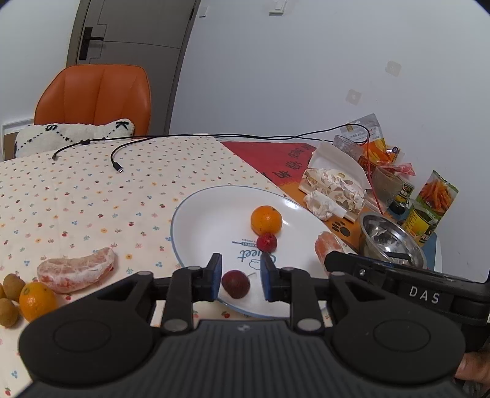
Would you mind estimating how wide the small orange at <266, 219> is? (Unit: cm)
About 4.0 centimeters.
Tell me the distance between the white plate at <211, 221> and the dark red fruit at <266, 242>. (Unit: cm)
I'd say 7.2 centimeters.
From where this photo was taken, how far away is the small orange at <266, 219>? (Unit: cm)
Roughly 28.3 centimeters from the viewpoint.
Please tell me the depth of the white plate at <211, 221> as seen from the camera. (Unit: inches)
Somewhere near 11.1 inches.
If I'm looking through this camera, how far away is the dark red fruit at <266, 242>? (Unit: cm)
It's about 26.8 centimeters away.
